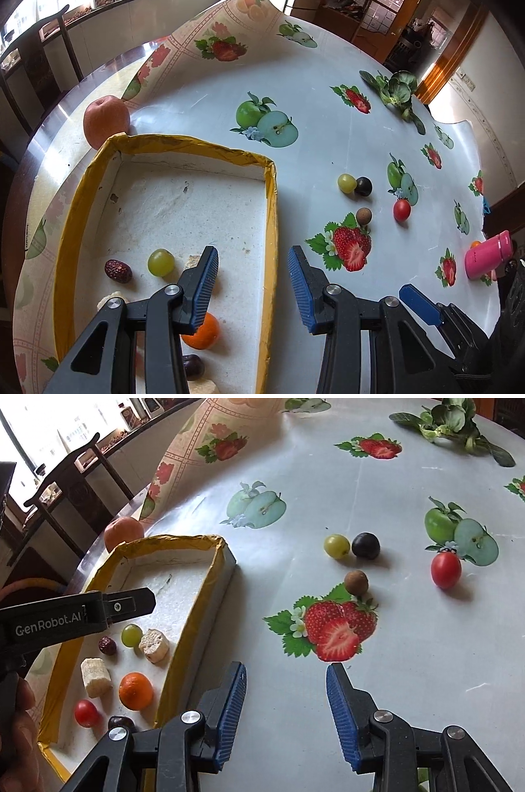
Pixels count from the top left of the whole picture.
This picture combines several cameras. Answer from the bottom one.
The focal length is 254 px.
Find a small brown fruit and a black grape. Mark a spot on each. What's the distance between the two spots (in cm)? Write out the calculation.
Small brown fruit: pixel (356, 582), depth ≈ 20.6 cm
Black grape: pixel (365, 544), depth ≈ 22.4 cm
Difference in the image plane ≈ 4.0 cm
Depth difference = 22.4 - 20.6 = 1.8 cm
Distance = √(difference in the image plane² + depth difference²) = √(4.0² + 1.8²) = 4.4 cm
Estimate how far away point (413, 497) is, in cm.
24.9
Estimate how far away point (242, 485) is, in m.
0.336
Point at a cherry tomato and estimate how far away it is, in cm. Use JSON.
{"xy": [445, 570], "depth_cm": 18.5}
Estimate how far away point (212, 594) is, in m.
0.229
